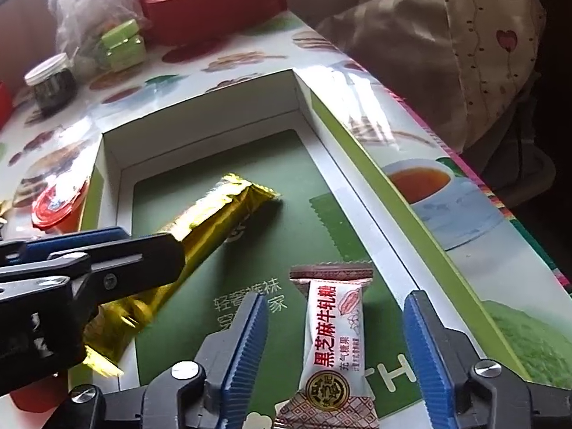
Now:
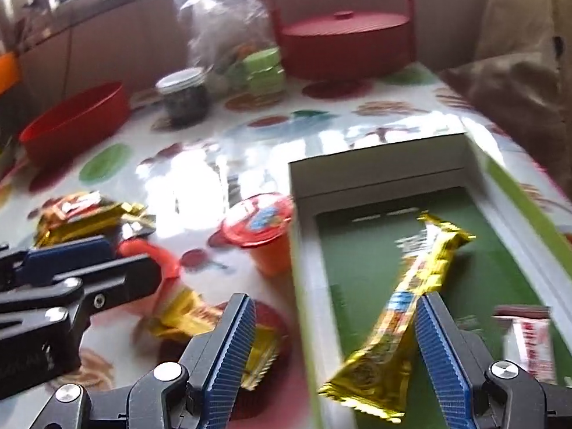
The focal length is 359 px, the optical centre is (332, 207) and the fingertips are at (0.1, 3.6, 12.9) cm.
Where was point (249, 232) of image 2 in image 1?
[49, 213]
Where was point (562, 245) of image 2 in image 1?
[384, 182]
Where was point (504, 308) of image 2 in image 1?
[302, 268]
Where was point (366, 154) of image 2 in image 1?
[181, 110]
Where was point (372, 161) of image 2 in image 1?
[190, 117]
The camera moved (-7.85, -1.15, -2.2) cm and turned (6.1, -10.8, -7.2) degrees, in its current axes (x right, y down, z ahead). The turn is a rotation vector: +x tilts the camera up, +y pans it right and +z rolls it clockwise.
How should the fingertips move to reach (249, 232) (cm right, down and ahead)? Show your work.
Same point in image 1: (49, 213)
Lens distortion: too large to triangulate
Depth by eye: about 20.3 cm
Right of the camera = (x - centre x) * depth / focal length = (249 - 332) * 20.3 / 359 = -4.7 cm
Down from the camera = (y - centre y) * depth / focal length = (232 - 207) * 20.3 / 359 = 1.4 cm
From the fingertips = (right, down, depth) - fingertips = (-4.7, 1.4, 20.3) - (0.1, 3.6, 12.9) = (-4.8, -2.2, 7.4) cm
Between the fingers? no
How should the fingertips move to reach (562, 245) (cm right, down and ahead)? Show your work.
Same point in image 1: (384, 182)
Lens distortion: too large to triangulate
Depth by eye: about 17.3 cm
Right of the camera: about 13.1 cm
Down from the camera: about 2.1 cm
From the fingertips = (right, down, depth) - fingertips = (13.1, 2.1, 17.3) - (0.1, 3.6, 12.9) = (13.0, -1.5, 4.4) cm
Between the fingers? no
